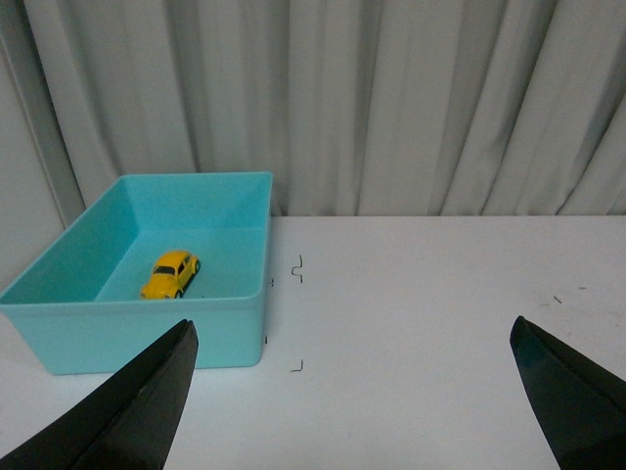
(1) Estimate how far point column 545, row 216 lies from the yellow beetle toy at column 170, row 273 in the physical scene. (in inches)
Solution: 25.9 in
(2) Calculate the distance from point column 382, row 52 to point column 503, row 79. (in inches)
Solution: 7.1 in
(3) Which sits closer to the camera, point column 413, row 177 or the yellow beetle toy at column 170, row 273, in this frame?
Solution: the yellow beetle toy at column 170, row 273
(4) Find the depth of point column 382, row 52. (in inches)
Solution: 20.3 in
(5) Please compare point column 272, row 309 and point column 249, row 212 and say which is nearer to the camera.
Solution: point column 272, row 309
